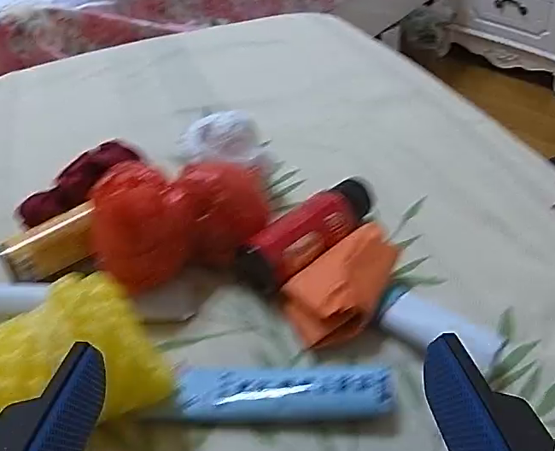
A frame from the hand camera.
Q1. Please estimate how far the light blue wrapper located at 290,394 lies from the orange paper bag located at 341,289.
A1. 4.3cm

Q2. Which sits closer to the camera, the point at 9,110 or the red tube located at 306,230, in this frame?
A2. the red tube located at 306,230

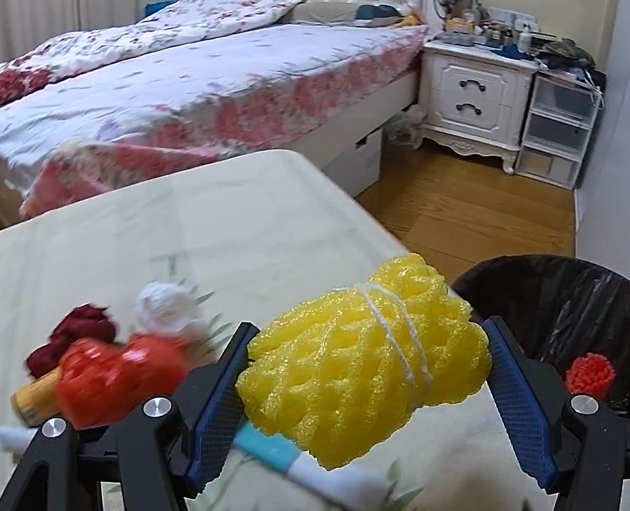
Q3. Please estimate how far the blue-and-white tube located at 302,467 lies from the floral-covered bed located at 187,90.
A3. 75.8cm

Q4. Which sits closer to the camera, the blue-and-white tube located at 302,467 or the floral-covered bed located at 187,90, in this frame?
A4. the blue-and-white tube

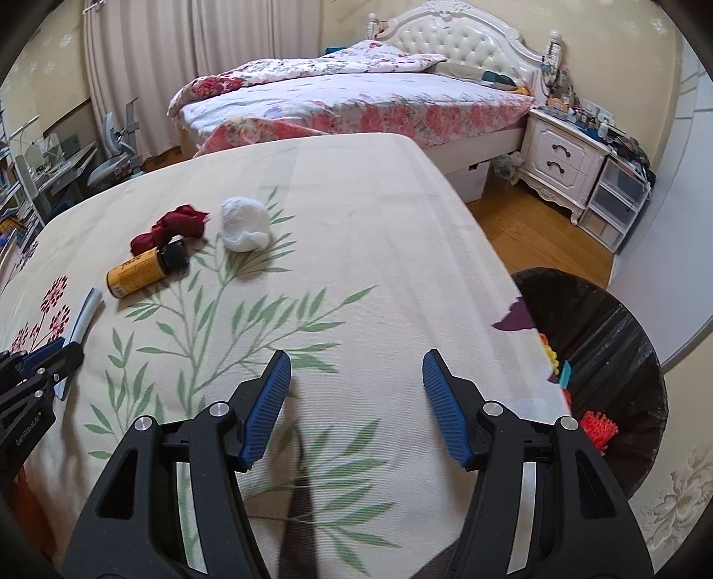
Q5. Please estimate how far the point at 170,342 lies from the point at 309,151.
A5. 25.9cm

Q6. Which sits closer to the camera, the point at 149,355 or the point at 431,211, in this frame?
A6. the point at 149,355

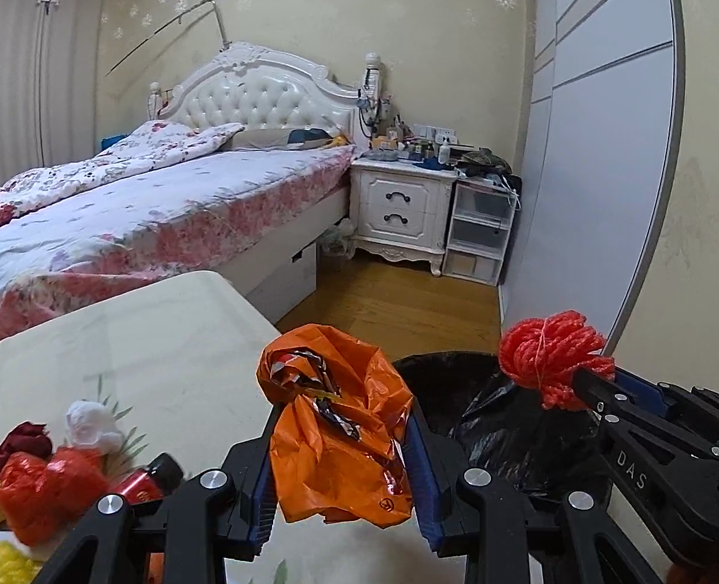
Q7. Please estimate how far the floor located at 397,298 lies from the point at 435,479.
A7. 157.7cm

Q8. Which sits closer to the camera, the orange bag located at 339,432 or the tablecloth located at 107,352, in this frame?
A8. the orange bag

